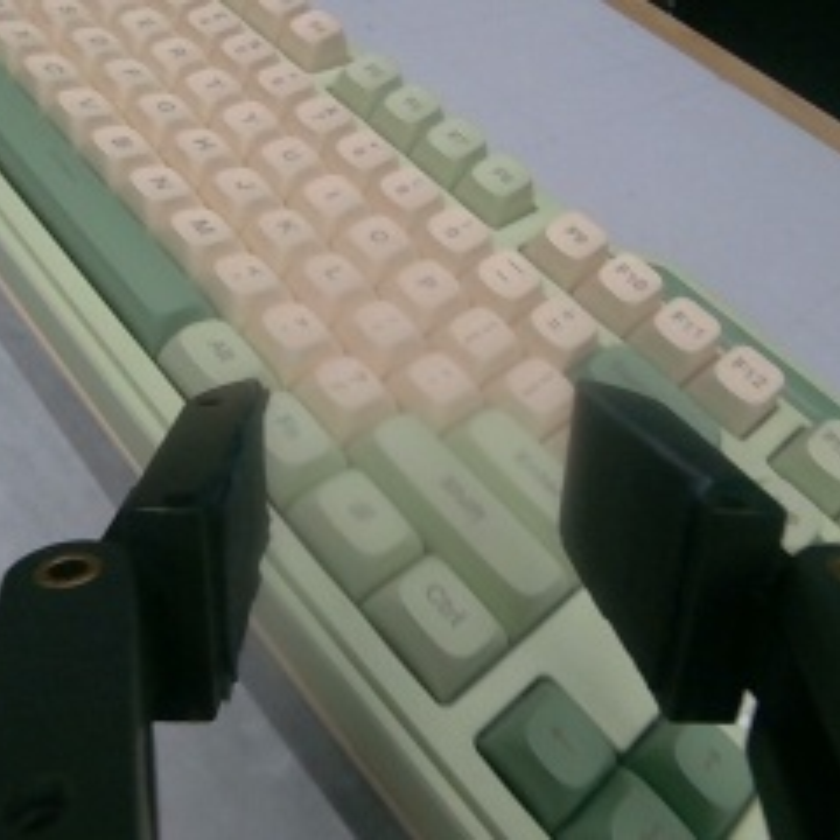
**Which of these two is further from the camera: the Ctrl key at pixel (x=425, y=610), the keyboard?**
keyboard

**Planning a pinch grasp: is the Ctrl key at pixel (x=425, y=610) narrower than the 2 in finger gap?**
yes

